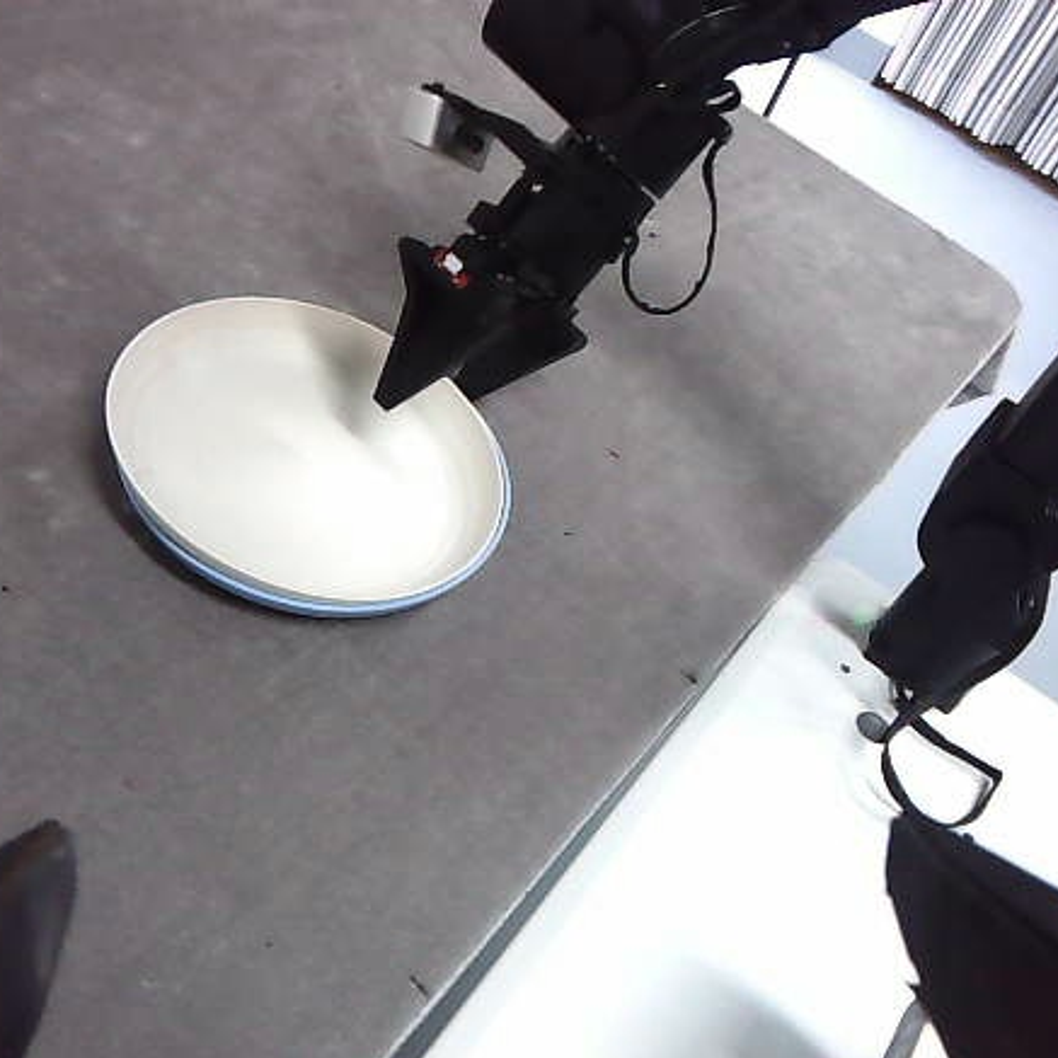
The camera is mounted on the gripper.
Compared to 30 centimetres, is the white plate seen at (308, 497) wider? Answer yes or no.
no
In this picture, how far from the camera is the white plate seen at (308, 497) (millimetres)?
559 millimetres, roughly.
